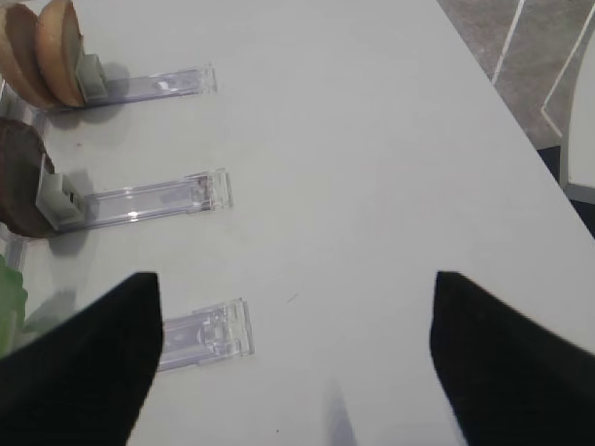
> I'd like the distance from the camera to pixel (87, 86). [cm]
Depth: 40.8 cm.
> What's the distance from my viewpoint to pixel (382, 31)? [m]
About 0.508 m from the camera.
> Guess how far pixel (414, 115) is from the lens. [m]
Close to 0.435 m.
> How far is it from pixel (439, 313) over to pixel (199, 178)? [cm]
They're about 29.4 cm apart.
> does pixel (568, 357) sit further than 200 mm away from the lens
No
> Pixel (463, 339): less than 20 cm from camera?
Yes
